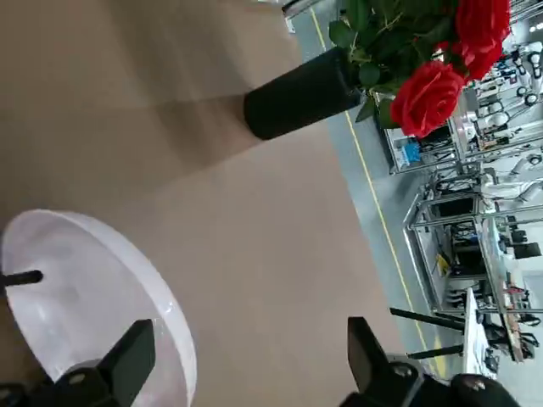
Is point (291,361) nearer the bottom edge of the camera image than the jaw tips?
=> Yes.
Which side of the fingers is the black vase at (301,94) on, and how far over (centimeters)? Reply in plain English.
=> 5.2 cm right to line up with the black vase at (301,94).
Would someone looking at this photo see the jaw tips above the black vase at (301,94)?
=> No.
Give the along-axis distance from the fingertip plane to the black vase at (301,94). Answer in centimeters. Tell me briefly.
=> 38.2 cm or so.
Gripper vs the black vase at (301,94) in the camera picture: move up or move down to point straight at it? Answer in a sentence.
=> Shift up, then it points at the black vase at (301,94).
